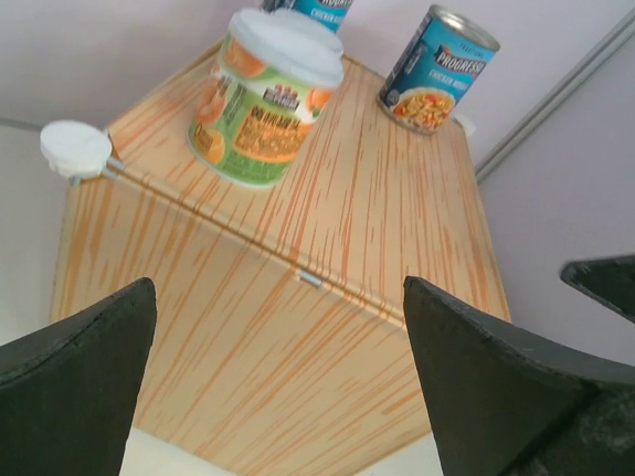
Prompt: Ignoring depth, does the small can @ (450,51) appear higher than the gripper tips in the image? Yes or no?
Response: Yes.

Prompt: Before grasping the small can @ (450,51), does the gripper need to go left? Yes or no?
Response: no

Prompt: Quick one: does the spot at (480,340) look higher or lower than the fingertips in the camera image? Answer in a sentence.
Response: In the camera image, the spot at (480,340) appears lower than the fingertips.

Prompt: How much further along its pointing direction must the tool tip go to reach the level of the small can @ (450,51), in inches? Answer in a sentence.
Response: Measured along the approach axis, the fingertips are short of the small can @ (450,51) by 13.2 inches.

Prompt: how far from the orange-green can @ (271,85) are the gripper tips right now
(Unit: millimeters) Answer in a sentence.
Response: The distance separating the orange-green can @ (271,85) from the fingertips is 136 millimeters.

